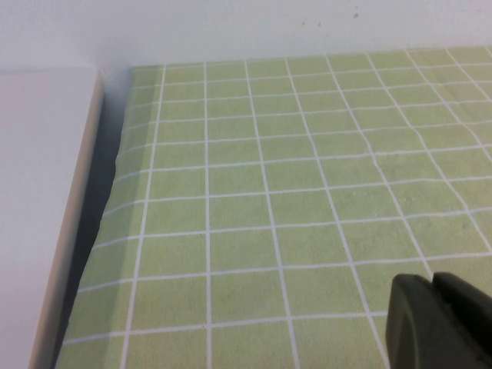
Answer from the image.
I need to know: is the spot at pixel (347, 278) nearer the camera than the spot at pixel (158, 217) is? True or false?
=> true
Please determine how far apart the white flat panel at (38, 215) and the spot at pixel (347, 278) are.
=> ~27.6 cm
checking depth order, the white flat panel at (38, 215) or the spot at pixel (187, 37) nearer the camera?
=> the white flat panel at (38, 215)
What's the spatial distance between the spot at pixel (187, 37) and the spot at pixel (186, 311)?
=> ~42.5 cm
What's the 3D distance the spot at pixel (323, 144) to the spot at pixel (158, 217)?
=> ~19.6 cm
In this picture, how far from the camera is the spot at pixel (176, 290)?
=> ~34.7 cm
